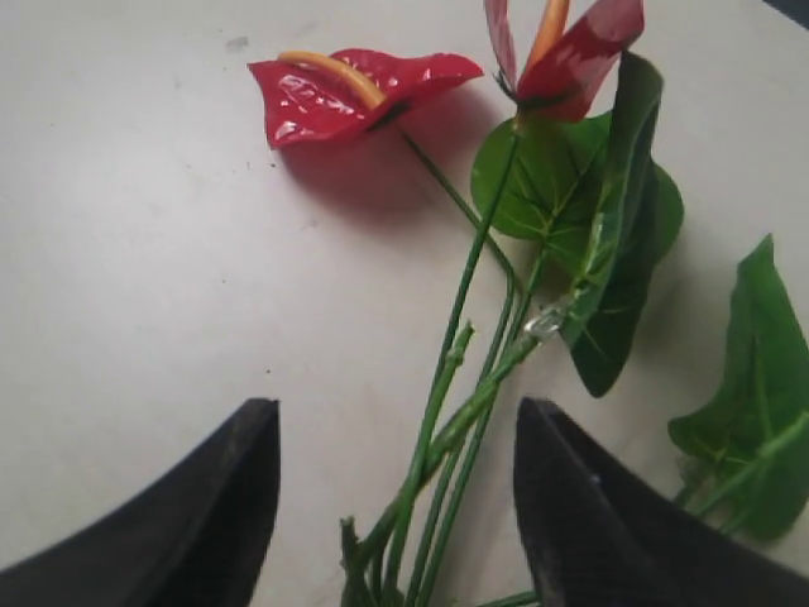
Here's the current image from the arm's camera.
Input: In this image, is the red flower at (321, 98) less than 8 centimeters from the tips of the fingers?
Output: nope
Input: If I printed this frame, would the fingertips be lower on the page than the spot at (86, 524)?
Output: nope
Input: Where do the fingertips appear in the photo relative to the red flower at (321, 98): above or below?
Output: below
